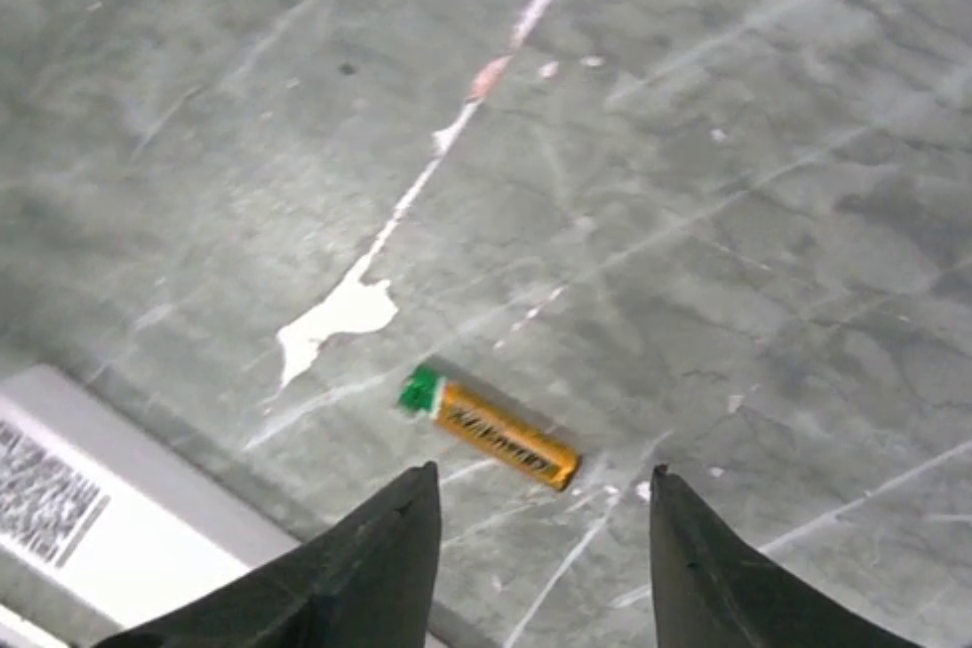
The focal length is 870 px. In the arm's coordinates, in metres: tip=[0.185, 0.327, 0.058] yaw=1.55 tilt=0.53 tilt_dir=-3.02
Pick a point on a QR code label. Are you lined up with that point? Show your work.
QR code label: at (22, 491)
Where the gripper would land: (568, 389)
Gap right in the image ≈ -0.119 m
Gap up in the image ≈ -0.018 m
Image right, in the arm's axes = (cos(yaw), sin(yaw)) = (cos(1.55), sin(1.55)) = (0.021, 1.000)
Image up, in the arm's axes = (-sin(yaw), cos(yaw)) = (-1.000, 0.021)
Move = gap right * image right + gap up * image up = -0.119 * (0.021, 1.000) + (-0.018) * (-1.000, 0.021) = (0.016, -0.119) m
New position = tip + move = (0.185, 0.327) + (0.016, -0.119) = (0.201, 0.208) m
Distance to move = sqrt(0.016^2 + (-0.119)^2) = 0.120 m
Lined up (within 0.02 m)? 0.120 >= 0.02, so no
